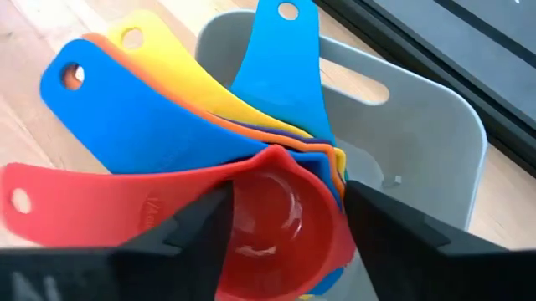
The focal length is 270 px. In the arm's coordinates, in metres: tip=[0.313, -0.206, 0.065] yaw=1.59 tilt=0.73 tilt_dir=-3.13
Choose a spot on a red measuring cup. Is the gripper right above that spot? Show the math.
Red measuring cup: at (268, 219)
Spot straight below the gripper: (292, 196)
Offset right in the image ~ -0.010 m
Offset up in the image ~ -0.008 m
Image right, in the arm's axes = (cos(yaw), sin(yaw)) = (cos(1.59), sin(1.59)) = (-0.019, 1.000)
Image up, in the arm's axes = (-sin(yaw), cos(yaw)) = (-1.000, -0.019)
Move = offset right * image right + offset up * image up = -0.010 * (-0.019, 1.000) + (-0.008) * (-1.000, -0.019) = (0.008, -0.010) m
Target = tip + move = (0.313, -0.206) + (0.008, -0.010) = (0.321, -0.216) m
Length of the move = sqrt(0.008**2 + (-0.010)**2) = 0.013 m
Lined up (within 0.02 m)? 0.013 < 0.02, so yes
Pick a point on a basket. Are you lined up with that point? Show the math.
Basket: at (419, 117)
Spot straight below the gripper: (292, 196)
Offset right in the image ~ 0.066 m
Offset up in the image ~ 0.042 m
Image right, in the arm's axes = (cos(yaw), sin(yaw)) = (cos(1.59), sin(1.59)) = (-0.019, 1.000)
Image up, in the arm's axes = (-sin(yaw), cos(yaw)) = (-1.000, -0.019)
Move = offset right * image right + offset up * image up = 0.066 * (-0.019, 1.000) + 0.042 * (-1.000, -0.019) = (-0.043, 0.065) m
Target = tip + move = (0.313, -0.206) + (-0.043, 0.065) = (0.270, -0.141) m
Length of the move = sqrt((-0.043)**2 + 0.065**2) = 0.078 m
Lined up (within 0.02 m)? 0.078 >= 0.02, so no
